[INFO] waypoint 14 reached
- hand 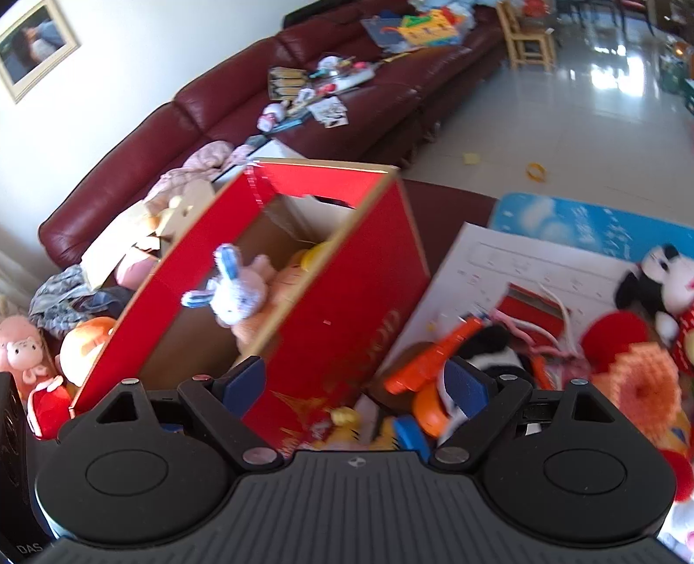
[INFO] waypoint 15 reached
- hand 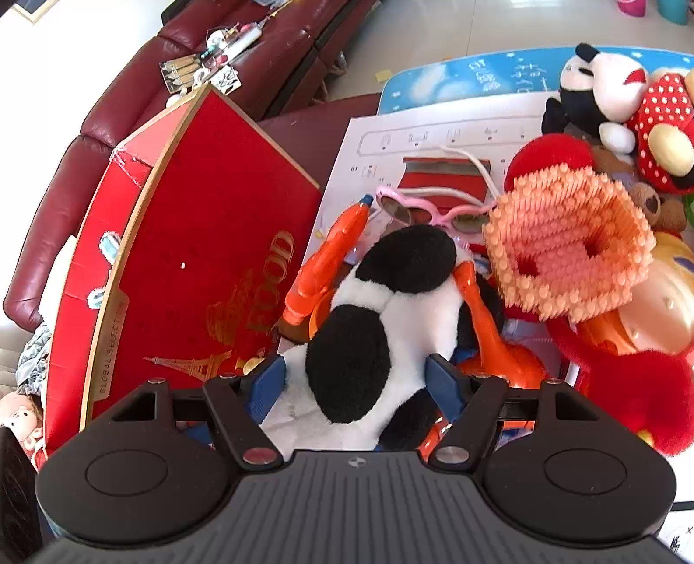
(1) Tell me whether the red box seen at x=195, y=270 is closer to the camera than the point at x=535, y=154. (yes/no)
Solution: no
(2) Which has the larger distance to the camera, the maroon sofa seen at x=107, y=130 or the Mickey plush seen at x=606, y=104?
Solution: the maroon sofa
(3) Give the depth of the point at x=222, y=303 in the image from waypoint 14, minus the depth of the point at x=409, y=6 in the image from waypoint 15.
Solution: -102.9 cm
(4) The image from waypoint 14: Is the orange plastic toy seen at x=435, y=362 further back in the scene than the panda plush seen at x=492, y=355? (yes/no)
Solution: yes
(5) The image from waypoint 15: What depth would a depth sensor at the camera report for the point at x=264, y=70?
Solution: 103.3 cm
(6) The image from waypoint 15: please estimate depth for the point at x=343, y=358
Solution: 13.3 cm
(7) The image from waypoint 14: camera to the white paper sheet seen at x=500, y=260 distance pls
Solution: 44.4 cm
